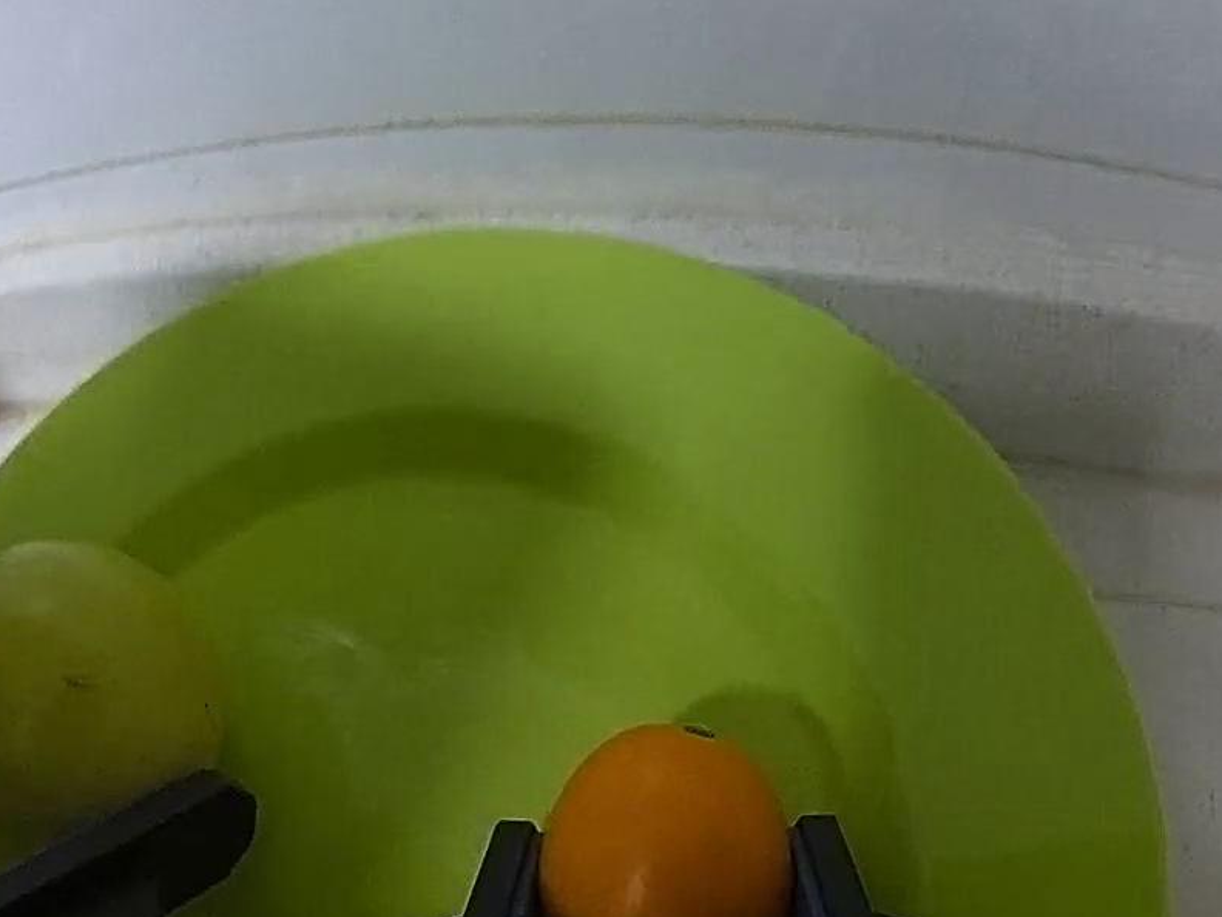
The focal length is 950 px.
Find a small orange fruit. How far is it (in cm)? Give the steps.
Pixel: (662, 863)
Edges: (540, 869), (789, 869)
Apparent span = 789 - 540 = 249 px
Physical span ≈ 3.0 cm
Distance from the camera = focal length * physical span / apparent span = 950 * 3.0 / 249 = 11.4 cm
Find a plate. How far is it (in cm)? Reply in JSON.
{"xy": [474, 500], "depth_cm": 15.8}
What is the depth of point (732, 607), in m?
0.145
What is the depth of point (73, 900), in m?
0.095
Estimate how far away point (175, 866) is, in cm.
11.2
